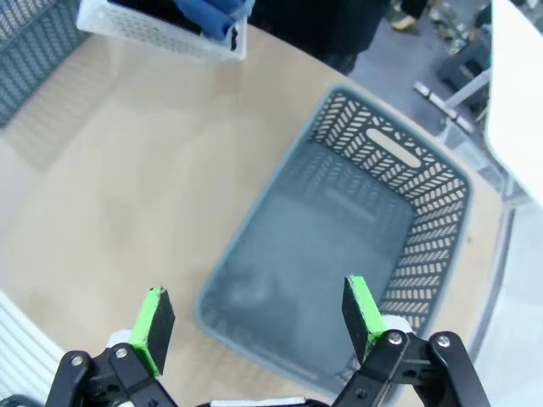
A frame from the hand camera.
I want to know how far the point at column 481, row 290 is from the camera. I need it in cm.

44.2cm or so.

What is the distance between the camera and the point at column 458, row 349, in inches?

Maybe 3.2in.

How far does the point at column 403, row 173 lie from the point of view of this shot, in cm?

The camera is 40.2cm from the point at column 403, row 173.

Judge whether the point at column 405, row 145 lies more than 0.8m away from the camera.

No.

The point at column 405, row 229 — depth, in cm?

Roughly 43.5cm.

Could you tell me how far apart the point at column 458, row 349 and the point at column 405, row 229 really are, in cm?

They're about 38.0cm apart.

